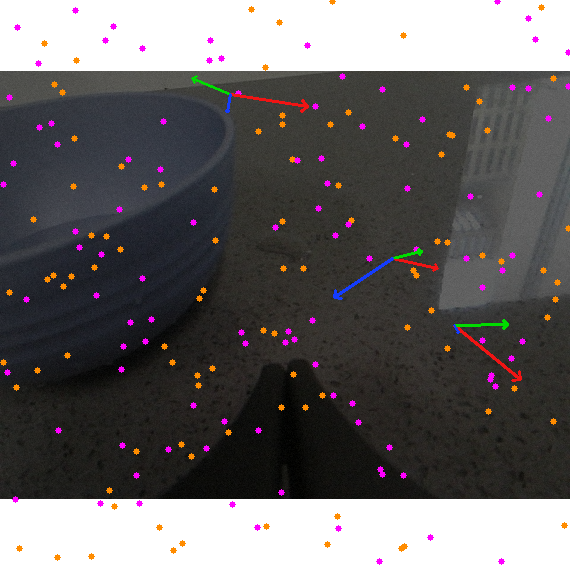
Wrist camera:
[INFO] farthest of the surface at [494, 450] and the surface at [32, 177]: the surface at [32, 177]
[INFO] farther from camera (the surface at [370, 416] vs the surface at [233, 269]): the surface at [233, 269]
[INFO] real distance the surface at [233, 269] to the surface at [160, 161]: 0.065 meters
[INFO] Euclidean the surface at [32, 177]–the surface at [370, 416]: 0.183 meters
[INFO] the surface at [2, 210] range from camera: 0.201 meters
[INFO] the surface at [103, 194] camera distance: 0.227 meters
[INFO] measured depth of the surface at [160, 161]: 0.216 meters
